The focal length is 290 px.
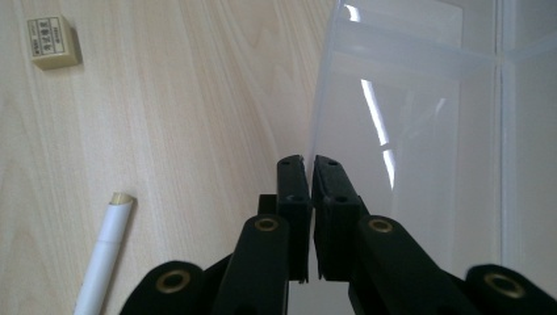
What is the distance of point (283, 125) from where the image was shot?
212mm

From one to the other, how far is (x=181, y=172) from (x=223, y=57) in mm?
94

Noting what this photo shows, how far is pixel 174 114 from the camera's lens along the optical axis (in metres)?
0.20

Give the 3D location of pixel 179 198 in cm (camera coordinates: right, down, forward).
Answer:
(-6.4, 2.7, 18.5)

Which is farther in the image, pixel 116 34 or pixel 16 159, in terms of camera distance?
pixel 116 34

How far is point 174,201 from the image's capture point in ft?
0.60

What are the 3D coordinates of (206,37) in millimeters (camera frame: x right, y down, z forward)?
(-55, -93, 220)

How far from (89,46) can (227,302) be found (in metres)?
0.22

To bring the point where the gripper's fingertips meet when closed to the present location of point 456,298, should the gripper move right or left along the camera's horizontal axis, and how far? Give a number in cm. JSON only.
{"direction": "right", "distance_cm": 2.1}

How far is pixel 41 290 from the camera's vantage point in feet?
0.52

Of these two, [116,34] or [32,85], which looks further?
[116,34]

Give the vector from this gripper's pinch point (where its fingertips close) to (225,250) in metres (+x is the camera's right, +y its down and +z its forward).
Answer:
(-0.043, 0.053, 0.070)

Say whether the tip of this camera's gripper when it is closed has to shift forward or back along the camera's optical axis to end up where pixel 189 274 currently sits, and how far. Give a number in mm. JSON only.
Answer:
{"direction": "back", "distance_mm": 56}

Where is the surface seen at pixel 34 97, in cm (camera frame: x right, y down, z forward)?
(-15.9, -3.9, 18.5)

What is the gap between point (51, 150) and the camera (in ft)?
0.58

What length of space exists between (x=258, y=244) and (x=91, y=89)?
0.625 feet

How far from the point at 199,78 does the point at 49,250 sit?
0.467 ft

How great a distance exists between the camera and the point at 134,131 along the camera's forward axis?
0.19 metres

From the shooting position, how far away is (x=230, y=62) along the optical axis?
8.58 inches

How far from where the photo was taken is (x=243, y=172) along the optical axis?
0.20 m

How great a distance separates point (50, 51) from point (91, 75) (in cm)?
2.5

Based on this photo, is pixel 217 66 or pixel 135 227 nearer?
pixel 135 227

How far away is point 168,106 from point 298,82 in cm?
9.9

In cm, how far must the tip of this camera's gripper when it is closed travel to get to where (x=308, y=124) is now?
10.9

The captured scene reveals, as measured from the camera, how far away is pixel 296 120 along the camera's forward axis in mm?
215
